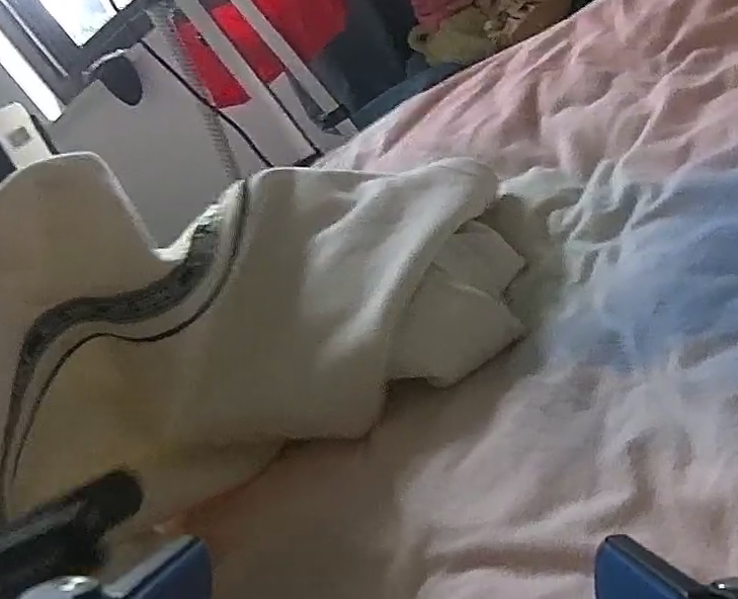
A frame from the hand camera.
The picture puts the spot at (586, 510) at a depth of 0.24 meters.
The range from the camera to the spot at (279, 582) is 0.30 meters.
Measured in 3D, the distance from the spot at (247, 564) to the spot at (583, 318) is 0.19 meters.
